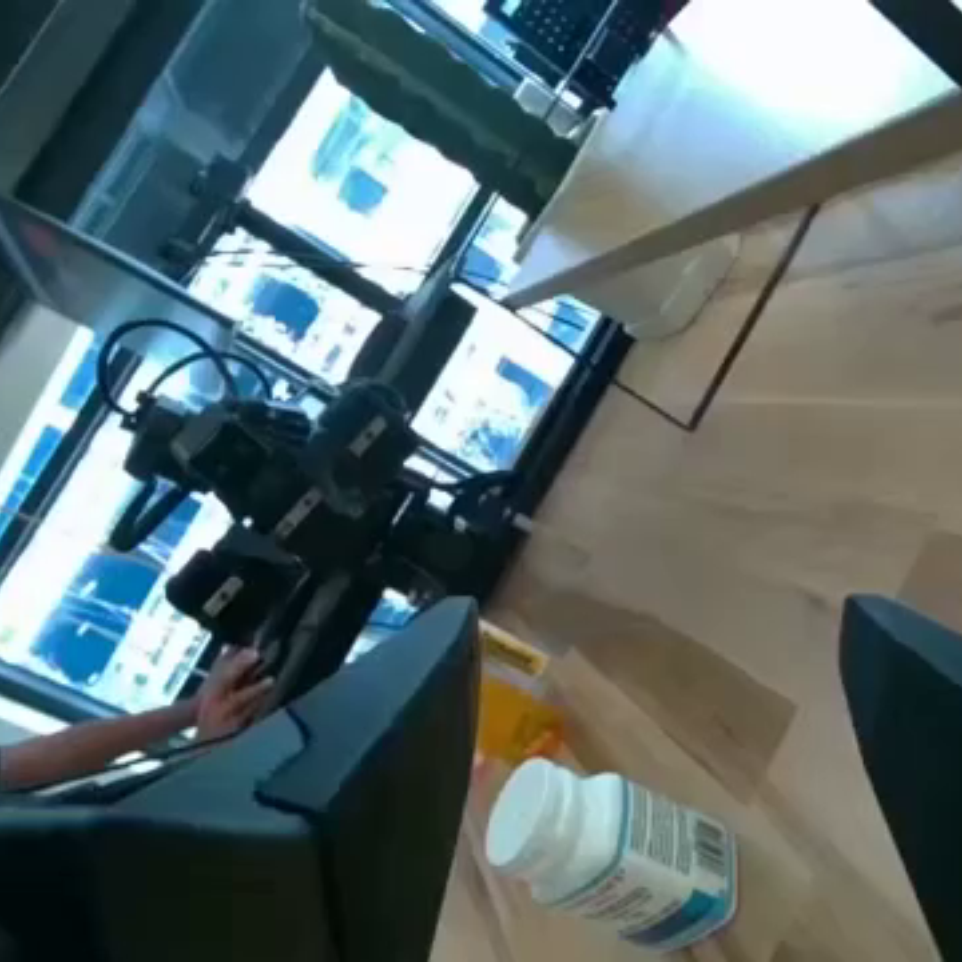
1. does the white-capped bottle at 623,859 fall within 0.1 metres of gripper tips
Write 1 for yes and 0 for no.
0
